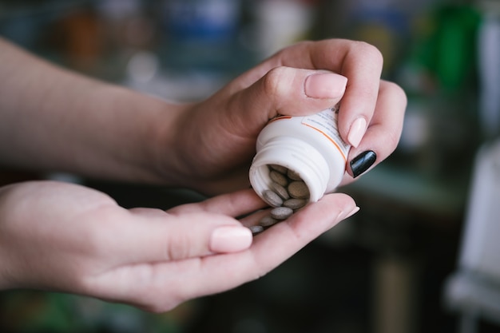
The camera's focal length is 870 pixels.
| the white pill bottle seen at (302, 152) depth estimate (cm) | 38 |
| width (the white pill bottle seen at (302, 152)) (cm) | 4 |
